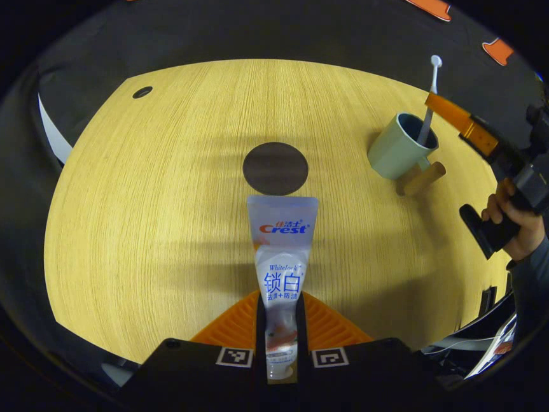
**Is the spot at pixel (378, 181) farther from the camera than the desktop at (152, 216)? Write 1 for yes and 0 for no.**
1

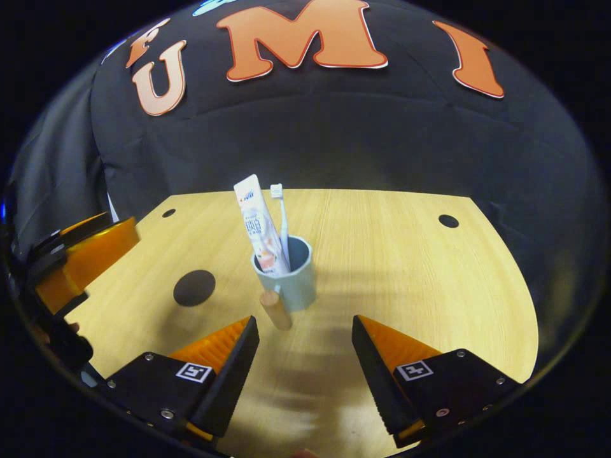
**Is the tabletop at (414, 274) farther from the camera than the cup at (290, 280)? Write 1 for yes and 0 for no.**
1

